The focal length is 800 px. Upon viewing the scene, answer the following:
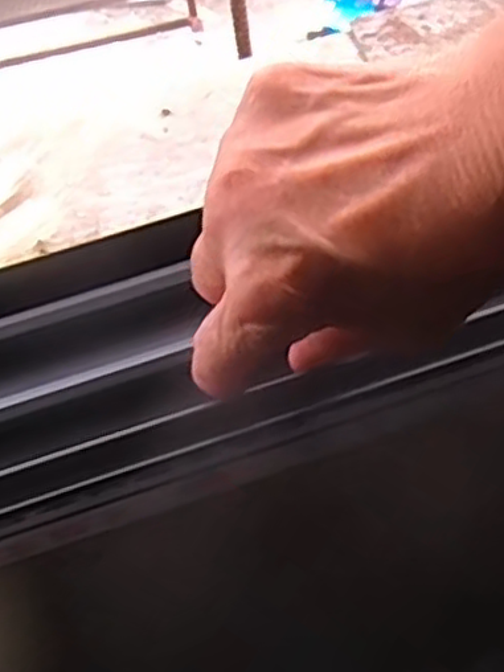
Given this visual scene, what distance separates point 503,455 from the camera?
1.339 m

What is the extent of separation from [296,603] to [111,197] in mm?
1131

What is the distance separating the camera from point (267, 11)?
2111 millimetres

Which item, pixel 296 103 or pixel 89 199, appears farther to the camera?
pixel 89 199

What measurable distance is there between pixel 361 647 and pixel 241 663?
0.670 feet

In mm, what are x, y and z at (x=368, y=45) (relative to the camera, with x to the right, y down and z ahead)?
(55, -135, 372)

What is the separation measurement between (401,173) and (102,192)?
0.609ft

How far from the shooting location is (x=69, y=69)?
74.31 inches

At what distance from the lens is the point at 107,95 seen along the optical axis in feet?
6.293

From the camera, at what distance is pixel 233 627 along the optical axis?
4.289 ft

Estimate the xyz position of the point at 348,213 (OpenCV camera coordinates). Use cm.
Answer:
(2.4, -3.0, 19.4)

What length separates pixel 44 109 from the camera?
6.375 feet

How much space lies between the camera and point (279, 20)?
2082 millimetres

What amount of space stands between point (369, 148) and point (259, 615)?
1.240 meters

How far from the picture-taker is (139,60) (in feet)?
6.132

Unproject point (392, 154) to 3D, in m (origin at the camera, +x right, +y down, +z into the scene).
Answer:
(0.034, -0.044, 0.194)

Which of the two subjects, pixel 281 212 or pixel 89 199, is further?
pixel 89 199

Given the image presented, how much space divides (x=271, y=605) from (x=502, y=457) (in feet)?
1.508

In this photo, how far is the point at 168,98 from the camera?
188.4cm
